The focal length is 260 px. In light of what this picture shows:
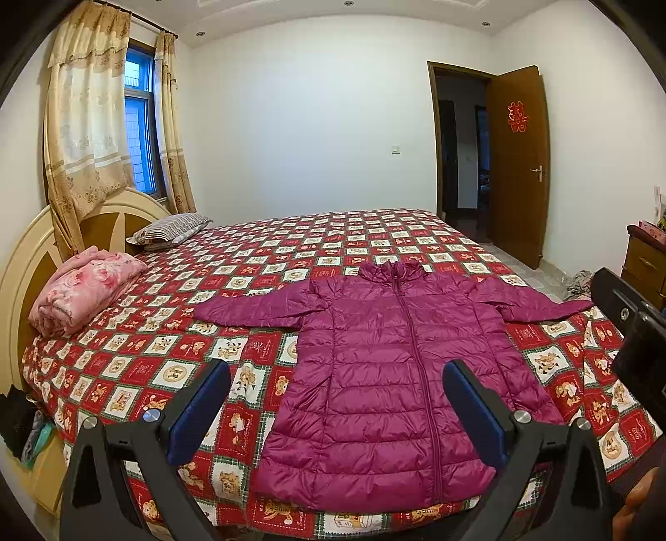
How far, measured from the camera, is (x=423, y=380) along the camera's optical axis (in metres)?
0.356

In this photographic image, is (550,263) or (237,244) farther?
(550,263)

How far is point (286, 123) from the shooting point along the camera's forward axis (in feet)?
6.743

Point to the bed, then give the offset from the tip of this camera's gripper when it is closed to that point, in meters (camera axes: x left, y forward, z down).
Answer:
[291, 246], offset (0.183, 0.945, -0.199)

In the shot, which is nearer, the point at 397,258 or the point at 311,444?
the point at 311,444

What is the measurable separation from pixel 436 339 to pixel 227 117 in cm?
263.9

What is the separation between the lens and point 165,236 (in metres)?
1.261

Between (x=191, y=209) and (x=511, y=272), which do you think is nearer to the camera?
(x=511, y=272)

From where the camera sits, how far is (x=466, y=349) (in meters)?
0.401

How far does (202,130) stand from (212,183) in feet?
1.973

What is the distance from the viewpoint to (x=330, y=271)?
31.15 inches

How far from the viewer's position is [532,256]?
1.922 meters

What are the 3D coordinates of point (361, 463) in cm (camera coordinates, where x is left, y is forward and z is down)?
(-3.2, 26.1, 22.2)

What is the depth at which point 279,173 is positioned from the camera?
2273 millimetres

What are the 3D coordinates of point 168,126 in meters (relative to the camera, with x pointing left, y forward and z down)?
(1.375, 1.481, -1.312)

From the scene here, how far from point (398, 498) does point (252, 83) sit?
9.425 feet

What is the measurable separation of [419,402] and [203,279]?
797 mm

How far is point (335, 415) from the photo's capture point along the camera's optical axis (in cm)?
33.0

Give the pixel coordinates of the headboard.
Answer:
(25,266)
